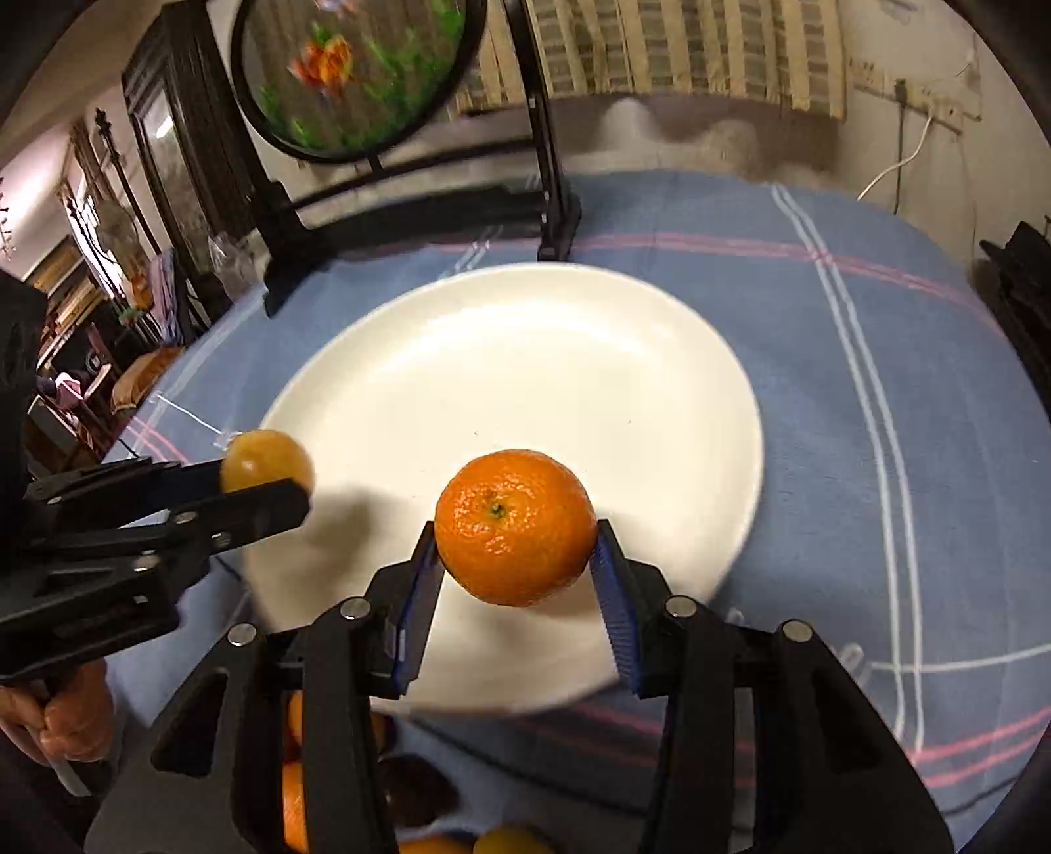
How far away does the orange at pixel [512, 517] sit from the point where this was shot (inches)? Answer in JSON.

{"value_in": 3.8}

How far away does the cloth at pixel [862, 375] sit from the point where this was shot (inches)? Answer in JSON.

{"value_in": 6.4}

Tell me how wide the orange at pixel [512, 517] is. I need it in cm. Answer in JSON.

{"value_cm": 4.4}

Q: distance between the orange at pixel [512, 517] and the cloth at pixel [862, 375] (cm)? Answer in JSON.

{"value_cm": 21.0}

